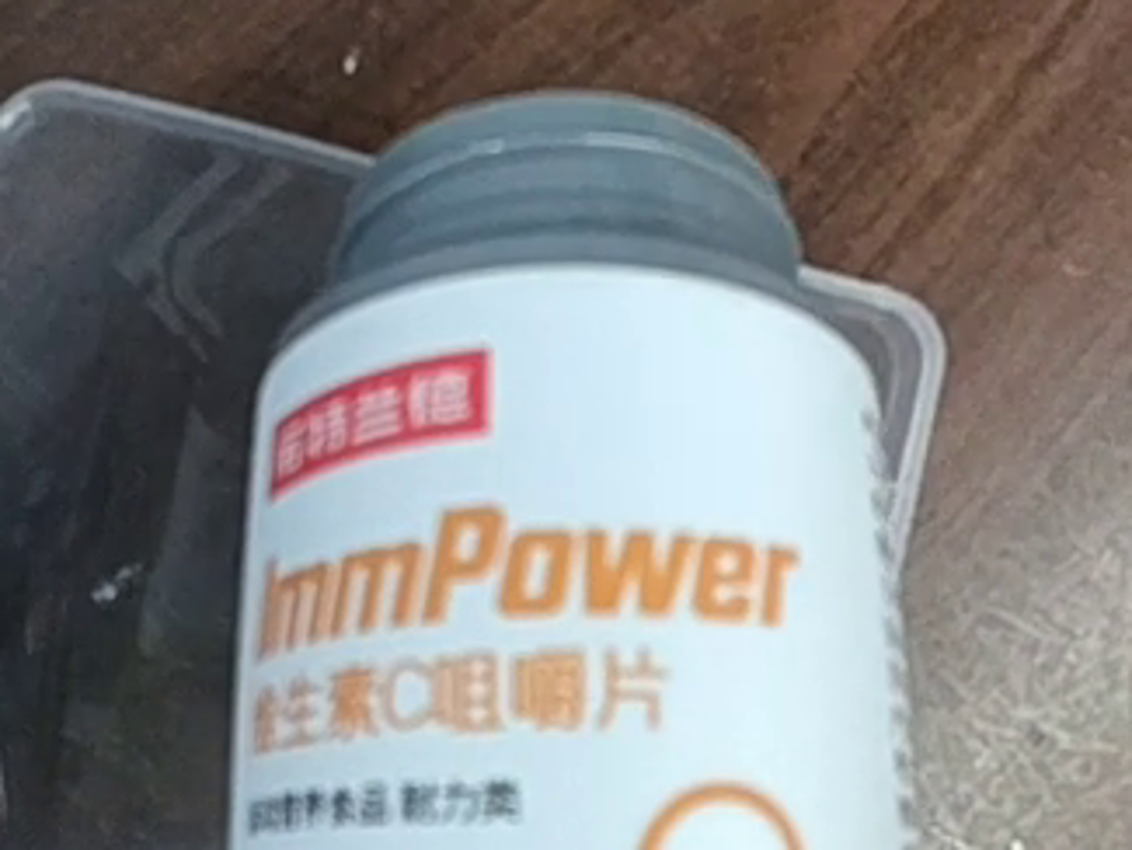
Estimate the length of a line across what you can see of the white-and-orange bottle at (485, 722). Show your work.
Real span ≈ 4.5 cm
Endpoints: (238, 722), (903, 722)
Span in pixels = 903 − 238 = 665 px
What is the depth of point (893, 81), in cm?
16.8
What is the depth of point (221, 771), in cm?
17.2
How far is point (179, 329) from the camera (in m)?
0.17
